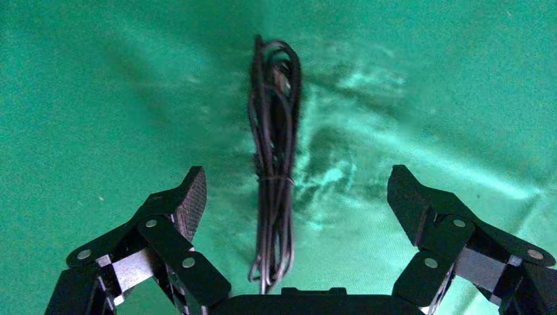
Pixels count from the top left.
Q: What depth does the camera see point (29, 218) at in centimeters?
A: 16.4
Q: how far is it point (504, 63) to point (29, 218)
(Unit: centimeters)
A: 29.8
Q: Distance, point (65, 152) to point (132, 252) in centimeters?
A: 10.1
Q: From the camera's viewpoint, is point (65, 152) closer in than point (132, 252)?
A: No
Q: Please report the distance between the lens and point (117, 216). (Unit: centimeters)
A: 17.2
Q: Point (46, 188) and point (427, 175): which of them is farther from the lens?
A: point (427, 175)
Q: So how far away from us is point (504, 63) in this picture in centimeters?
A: 17.5
